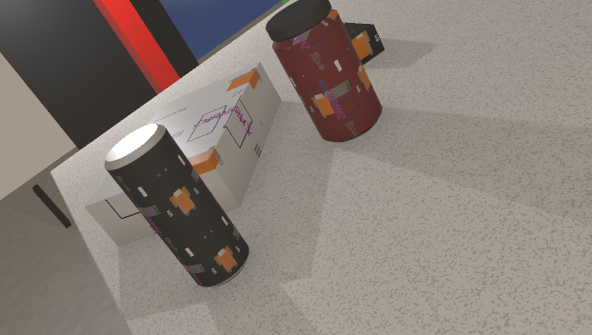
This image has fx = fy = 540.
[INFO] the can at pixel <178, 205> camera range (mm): 391
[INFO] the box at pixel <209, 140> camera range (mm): 536
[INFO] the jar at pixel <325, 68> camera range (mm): 484
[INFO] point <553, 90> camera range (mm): 432
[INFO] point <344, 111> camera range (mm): 505
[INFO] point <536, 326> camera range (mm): 274
